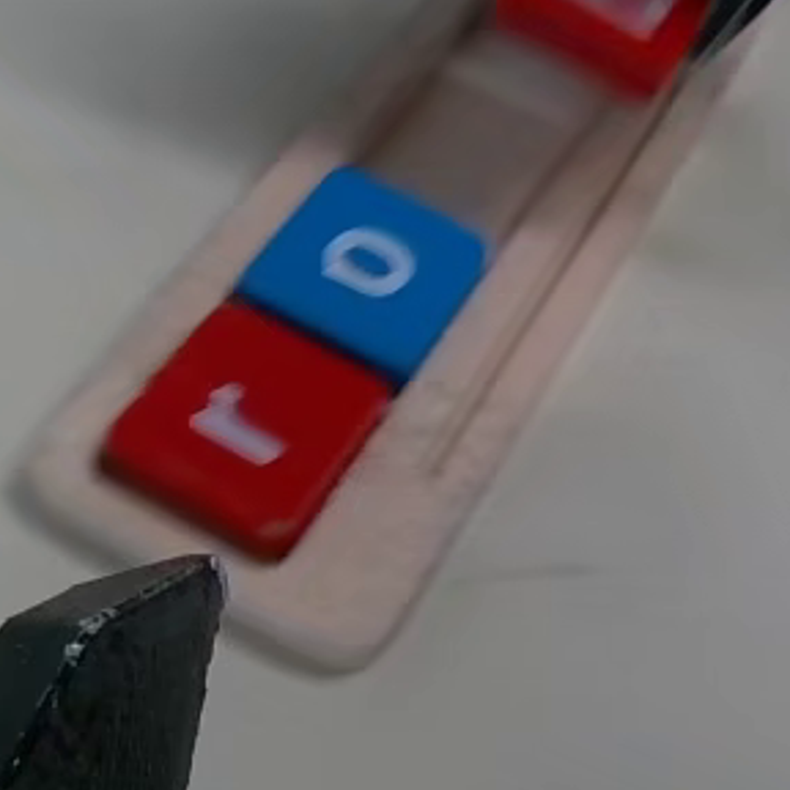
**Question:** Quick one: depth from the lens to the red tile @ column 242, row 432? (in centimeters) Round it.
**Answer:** The depth is 16cm.

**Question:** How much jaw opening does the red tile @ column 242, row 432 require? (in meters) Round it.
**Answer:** Around 0.03m across.

